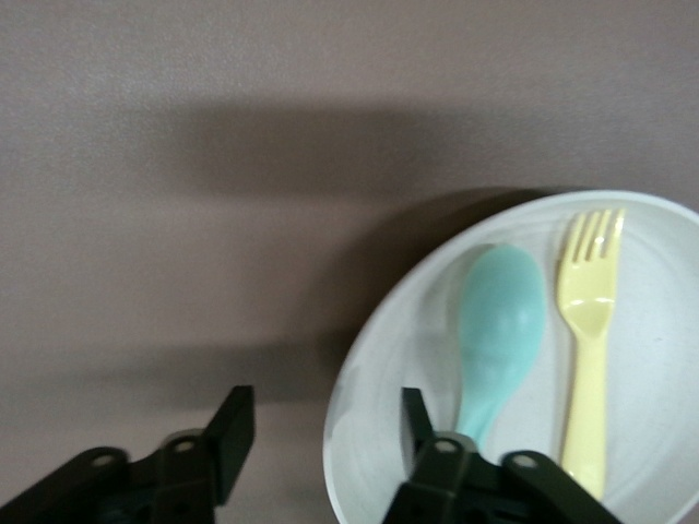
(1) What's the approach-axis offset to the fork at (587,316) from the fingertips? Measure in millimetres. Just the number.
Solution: 28
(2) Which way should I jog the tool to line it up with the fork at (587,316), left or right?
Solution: right
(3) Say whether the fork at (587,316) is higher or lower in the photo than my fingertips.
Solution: higher
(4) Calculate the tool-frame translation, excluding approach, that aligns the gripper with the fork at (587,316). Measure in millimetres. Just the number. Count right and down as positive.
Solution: [115, -38]
